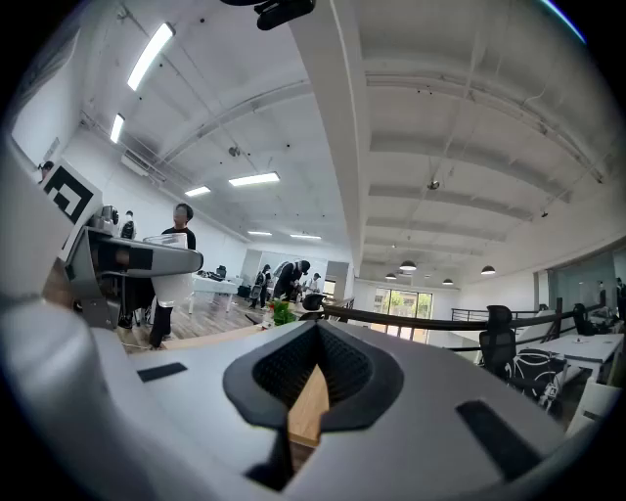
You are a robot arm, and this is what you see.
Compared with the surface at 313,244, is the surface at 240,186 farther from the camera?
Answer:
no
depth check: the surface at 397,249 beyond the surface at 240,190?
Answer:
yes
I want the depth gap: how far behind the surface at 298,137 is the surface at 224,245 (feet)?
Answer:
12.8
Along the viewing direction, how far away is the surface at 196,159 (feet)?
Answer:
10.7
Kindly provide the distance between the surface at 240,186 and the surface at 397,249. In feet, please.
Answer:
23.1
